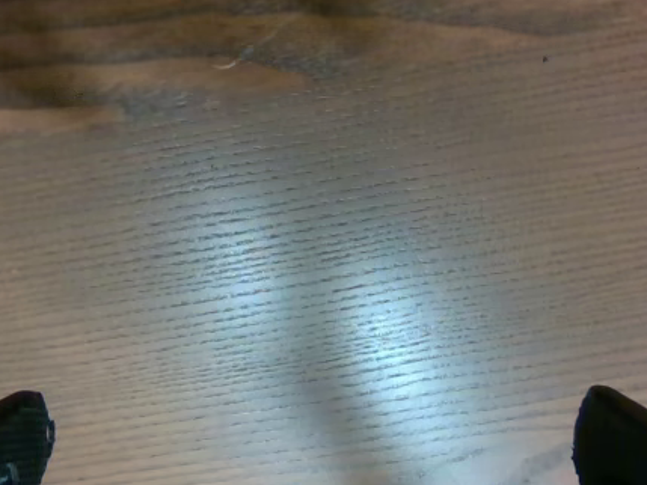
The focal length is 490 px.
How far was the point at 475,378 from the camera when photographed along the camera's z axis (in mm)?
223

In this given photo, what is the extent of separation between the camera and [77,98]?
14.9 cm

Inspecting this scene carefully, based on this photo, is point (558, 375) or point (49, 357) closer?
point (49, 357)

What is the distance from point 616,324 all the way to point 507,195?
3.42 inches

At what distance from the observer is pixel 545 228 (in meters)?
0.20

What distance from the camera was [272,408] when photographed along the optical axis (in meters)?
0.21

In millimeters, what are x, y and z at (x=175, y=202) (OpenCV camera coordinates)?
(-52, -14, 168)

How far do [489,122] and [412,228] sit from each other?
1.78 inches

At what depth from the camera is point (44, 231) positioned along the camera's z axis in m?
0.16

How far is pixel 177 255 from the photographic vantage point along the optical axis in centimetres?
17.6

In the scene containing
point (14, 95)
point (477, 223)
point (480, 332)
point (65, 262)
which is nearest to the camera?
point (14, 95)

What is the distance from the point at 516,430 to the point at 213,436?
14.3cm

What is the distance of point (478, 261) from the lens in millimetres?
198

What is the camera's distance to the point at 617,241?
0.675 ft

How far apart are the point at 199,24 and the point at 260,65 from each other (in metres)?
0.02

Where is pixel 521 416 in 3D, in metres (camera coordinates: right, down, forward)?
(0.092, 0.082, 0.237)

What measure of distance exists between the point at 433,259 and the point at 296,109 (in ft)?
0.26

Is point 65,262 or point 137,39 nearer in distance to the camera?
point 137,39

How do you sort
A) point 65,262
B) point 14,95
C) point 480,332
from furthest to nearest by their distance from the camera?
point 480,332
point 65,262
point 14,95

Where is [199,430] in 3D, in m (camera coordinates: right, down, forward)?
(-0.054, 0.082, 0.209)

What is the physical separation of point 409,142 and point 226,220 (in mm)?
70

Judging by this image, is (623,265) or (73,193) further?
(623,265)

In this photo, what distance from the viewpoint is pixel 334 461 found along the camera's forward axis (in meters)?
0.23
